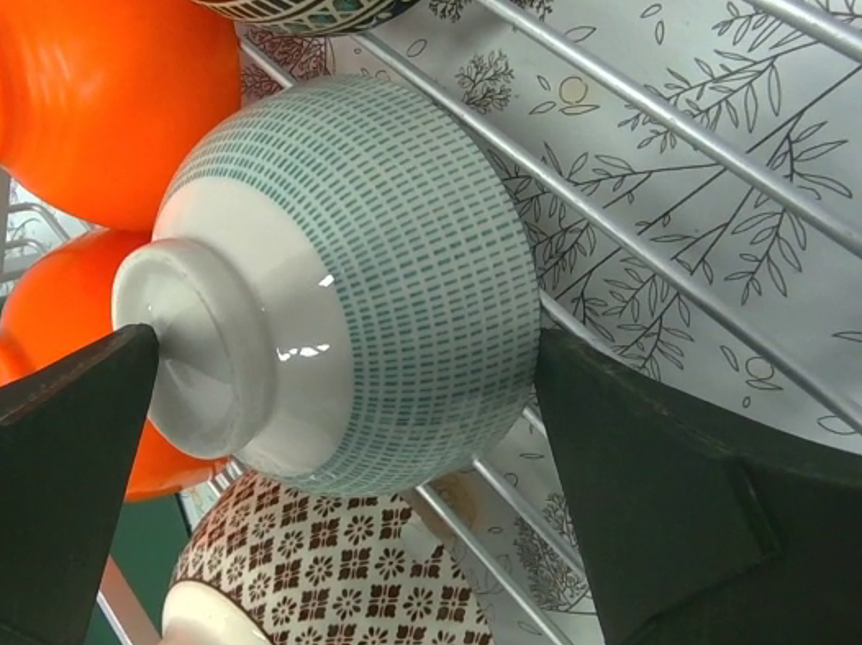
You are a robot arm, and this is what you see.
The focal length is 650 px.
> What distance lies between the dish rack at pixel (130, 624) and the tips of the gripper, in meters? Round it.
It's 0.15 m.
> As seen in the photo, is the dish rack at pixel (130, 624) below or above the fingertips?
The dish rack at pixel (130, 624) appears below the fingertips in the photo.
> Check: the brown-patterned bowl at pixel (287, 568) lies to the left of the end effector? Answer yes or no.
yes
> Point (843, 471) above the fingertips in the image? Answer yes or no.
No.
